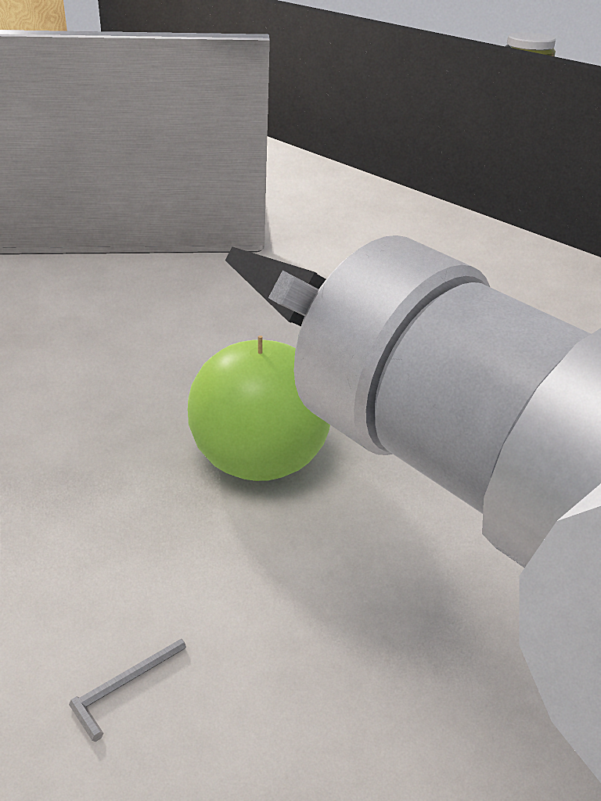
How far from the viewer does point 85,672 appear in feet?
1.16

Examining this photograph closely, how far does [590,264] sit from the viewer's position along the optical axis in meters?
0.73

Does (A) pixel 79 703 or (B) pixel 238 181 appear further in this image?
(B) pixel 238 181

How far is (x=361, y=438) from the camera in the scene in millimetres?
253

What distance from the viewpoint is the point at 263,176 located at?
66.9 centimetres

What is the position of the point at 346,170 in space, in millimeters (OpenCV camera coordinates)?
(53, -268, 930)

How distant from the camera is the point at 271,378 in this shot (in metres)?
0.42

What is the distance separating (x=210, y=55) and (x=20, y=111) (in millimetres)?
152

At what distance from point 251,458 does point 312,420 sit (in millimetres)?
39

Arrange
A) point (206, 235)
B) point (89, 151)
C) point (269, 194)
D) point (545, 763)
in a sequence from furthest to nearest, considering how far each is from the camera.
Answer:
point (269, 194) → point (206, 235) → point (89, 151) → point (545, 763)

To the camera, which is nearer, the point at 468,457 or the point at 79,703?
the point at 468,457

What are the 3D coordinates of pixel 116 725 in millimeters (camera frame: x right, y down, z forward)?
(-77, 136, 334)

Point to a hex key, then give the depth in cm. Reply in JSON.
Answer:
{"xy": [116, 684], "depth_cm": 34.6}

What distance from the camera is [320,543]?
0.43m

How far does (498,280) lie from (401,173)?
35.7 cm

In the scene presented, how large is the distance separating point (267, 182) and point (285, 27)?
305 mm

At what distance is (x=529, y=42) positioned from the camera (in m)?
1.31

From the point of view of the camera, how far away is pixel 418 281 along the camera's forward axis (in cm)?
23.7
